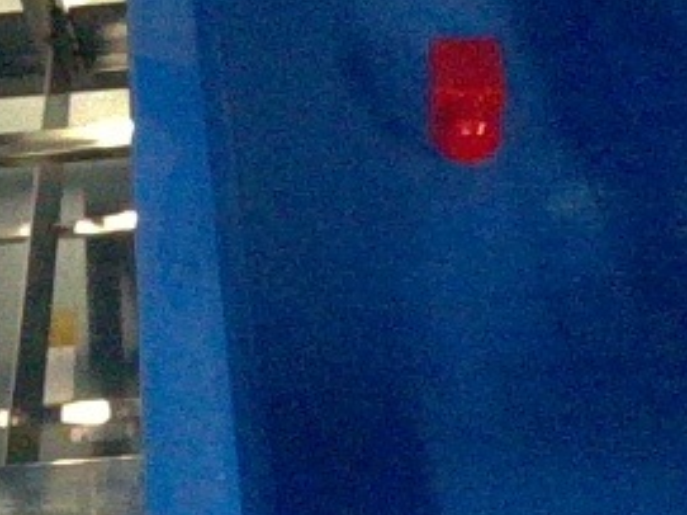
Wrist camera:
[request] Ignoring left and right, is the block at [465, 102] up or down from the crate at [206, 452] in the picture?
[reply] up
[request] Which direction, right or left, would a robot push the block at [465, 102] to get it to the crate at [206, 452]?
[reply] left
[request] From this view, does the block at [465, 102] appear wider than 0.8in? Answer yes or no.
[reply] Yes.
